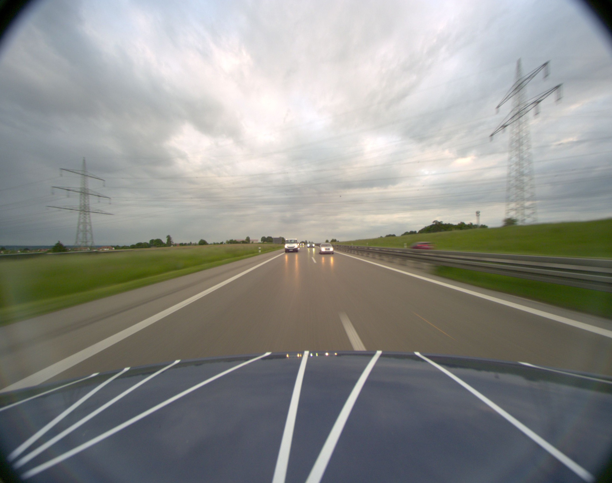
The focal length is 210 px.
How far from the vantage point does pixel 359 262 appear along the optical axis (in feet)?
51.1

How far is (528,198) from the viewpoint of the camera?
176ft

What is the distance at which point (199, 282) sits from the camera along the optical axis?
31.0 ft

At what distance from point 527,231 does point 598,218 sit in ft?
19.5

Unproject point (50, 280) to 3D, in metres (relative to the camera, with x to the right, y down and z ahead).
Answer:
(-9.52, 1.35, 7.96)

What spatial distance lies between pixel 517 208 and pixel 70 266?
3018 inches

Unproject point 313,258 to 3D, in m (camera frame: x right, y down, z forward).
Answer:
(0.60, 1.36, 20.32)

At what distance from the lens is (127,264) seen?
40.7 ft

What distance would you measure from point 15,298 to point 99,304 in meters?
2.32

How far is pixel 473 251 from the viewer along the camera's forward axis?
88.4 ft

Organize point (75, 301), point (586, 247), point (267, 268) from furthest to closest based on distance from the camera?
point (586, 247)
point (267, 268)
point (75, 301)

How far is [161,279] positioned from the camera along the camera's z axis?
1039cm

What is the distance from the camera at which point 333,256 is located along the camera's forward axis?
22182 millimetres

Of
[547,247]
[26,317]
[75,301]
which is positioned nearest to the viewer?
[26,317]

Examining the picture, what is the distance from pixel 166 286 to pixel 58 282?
3378 mm

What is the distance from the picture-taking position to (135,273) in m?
10.5

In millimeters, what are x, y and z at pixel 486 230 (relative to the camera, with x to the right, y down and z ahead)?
(33030, -2521, 39586)

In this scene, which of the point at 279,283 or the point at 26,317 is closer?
the point at 26,317

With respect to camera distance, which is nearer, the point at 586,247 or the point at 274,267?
the point at 274,267

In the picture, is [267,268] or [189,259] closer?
[267,268]

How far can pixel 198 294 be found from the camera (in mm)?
7236

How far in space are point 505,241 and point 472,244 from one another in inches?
195

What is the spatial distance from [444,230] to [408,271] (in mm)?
53251
